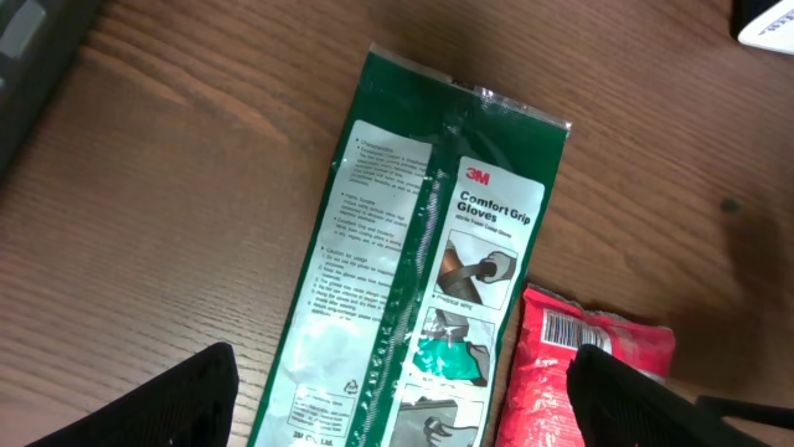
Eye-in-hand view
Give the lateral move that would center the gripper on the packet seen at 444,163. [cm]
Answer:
right: 2.8 centimetres
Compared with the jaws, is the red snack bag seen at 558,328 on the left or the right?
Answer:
right
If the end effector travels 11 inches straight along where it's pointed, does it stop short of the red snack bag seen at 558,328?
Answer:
no
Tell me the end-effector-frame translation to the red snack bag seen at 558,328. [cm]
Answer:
right: 9.7 centimetres, down: 9.2 centimetres, forward: 12.1 centimetres
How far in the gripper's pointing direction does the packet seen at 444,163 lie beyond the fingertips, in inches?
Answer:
6.7 inches
